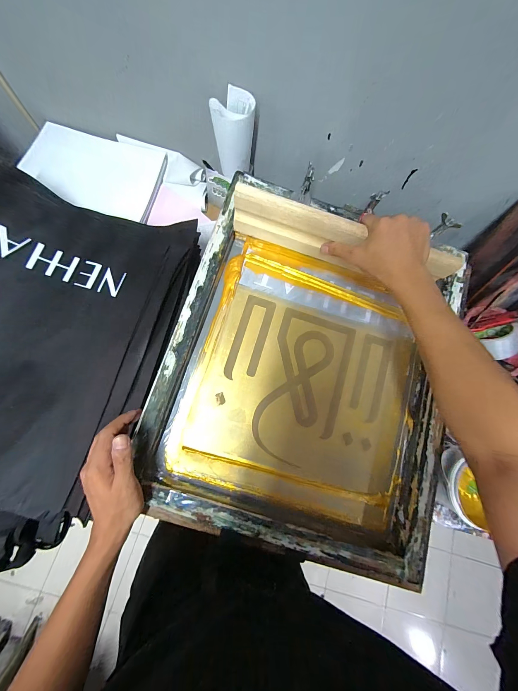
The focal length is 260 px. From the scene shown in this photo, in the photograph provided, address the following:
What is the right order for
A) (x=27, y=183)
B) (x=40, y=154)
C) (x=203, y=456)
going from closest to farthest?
(x=203, y=456) → (x=27, y=183) → (x=40, y=154)

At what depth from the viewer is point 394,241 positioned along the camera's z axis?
34.0 centimetres

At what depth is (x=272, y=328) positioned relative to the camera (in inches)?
17.84

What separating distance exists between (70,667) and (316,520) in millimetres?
316

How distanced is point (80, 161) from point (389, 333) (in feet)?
2.679

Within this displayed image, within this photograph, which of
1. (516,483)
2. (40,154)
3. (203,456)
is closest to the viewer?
(516,483)

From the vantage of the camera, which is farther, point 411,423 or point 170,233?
point 170,233

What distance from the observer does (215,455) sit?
406 mm

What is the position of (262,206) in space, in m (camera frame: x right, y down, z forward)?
(0.005, -0.205, 0.376)

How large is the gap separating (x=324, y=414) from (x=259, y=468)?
0.137 meters

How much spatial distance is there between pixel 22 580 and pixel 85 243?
4.864 ft

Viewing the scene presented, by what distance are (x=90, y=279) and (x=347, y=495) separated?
2.053 feet

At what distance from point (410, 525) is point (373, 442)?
11.9 cm

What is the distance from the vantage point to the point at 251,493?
1.306ft

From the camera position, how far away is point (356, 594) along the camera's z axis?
45.91 inches

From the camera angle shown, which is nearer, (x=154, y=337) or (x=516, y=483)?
(x=516, y=483)

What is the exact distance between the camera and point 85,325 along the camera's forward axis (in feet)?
1.635

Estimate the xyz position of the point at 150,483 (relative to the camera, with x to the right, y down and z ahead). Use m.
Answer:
(-0.150, 0.192, 0.355)

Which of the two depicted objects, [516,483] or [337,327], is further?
[337,327]

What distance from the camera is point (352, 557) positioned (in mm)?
358

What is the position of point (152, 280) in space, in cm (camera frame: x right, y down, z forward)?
(-20.8, -12.7, 49.9)

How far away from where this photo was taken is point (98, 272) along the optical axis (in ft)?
1.744

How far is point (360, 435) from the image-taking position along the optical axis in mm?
433
